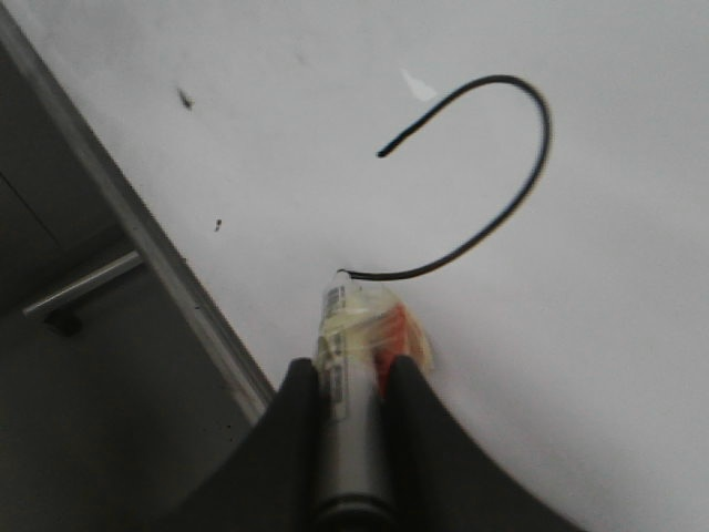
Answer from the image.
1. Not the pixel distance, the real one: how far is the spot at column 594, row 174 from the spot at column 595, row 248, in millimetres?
~21 mm
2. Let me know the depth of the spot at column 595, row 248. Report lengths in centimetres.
Somewhere near 15.0 cm.
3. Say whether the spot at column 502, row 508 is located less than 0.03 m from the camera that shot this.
No
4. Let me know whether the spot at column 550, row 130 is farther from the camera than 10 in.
No
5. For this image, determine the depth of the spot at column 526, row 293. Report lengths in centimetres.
I'd estimate 16.1 cm.
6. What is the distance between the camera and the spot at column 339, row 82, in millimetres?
Its depth is about 208 mm.
